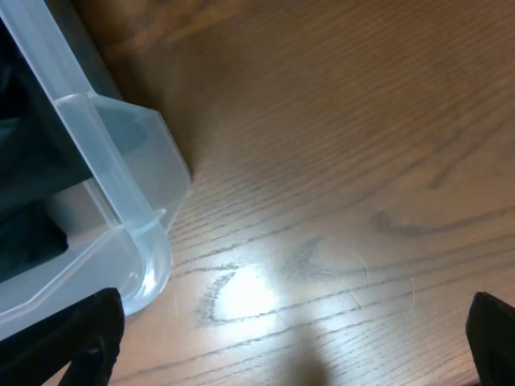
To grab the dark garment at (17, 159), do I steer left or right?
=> left
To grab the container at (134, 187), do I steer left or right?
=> left
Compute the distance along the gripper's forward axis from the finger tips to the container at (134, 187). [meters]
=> 0.057 meters
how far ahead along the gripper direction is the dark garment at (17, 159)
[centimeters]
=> 11.3 centimeters
